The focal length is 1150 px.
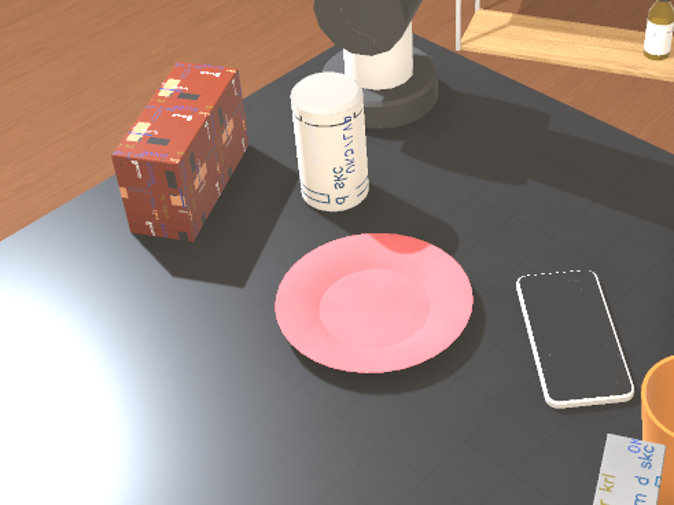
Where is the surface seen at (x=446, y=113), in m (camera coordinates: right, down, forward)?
(0.117, -0.149, 1.227)

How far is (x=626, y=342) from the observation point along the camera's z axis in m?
0.97

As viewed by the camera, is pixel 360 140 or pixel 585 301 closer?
pixel 585 301

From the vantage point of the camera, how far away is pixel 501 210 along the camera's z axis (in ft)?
3.62

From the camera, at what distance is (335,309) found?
101.5 centimetres

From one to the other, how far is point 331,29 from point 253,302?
0.30 meters

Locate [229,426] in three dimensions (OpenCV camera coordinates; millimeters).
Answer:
(-85, 139, 932)

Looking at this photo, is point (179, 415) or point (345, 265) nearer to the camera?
point (179, 415)

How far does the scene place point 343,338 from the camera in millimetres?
989

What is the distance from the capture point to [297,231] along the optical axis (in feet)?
3.62

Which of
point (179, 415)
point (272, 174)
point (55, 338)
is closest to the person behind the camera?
point (179, 415)

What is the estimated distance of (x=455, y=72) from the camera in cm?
128.3

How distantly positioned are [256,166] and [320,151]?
5.18 inches

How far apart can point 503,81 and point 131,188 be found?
43.7cm

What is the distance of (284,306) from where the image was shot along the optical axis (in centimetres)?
100.9

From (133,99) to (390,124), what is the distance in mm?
1578

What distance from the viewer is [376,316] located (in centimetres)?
100.5
